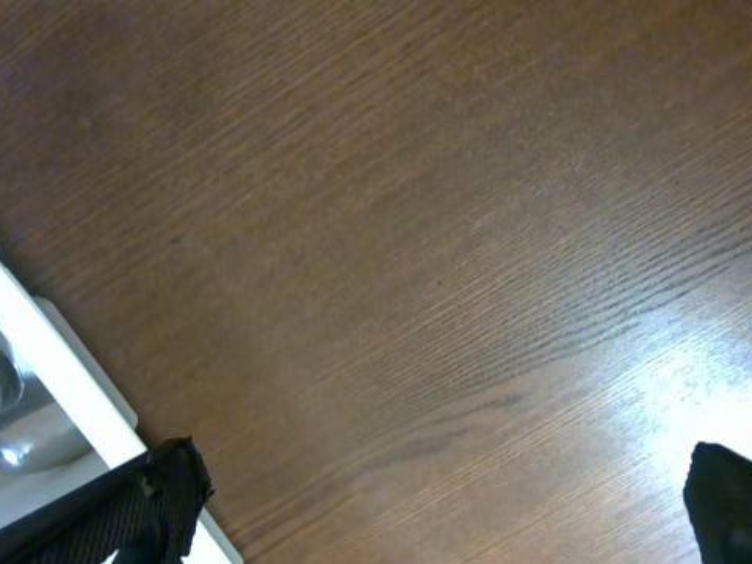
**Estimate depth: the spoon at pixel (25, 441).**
Around 9.8 in

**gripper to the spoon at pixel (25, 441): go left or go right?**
Left

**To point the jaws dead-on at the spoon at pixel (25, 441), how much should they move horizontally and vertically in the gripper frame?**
8.1 in left and 4.1 in down

